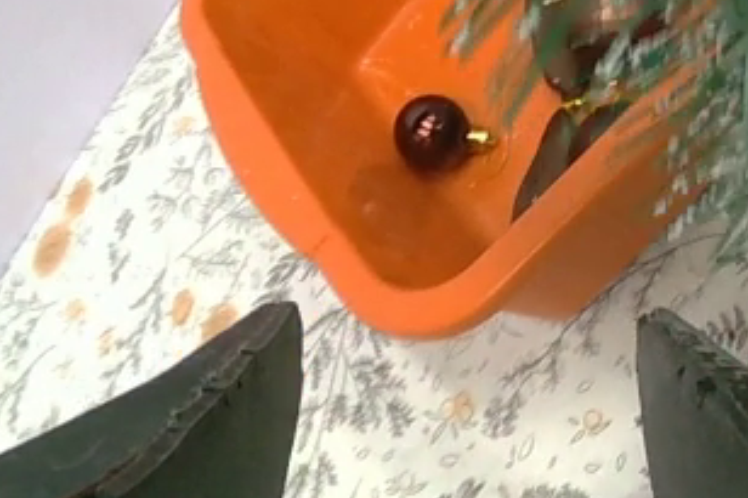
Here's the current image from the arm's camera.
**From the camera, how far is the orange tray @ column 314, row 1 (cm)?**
50.4 cm

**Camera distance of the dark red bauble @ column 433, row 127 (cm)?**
44.5 cm

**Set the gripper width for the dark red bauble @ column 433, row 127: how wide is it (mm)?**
36 mm

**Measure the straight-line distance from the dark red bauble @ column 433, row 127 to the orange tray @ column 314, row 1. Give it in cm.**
11.4 cm

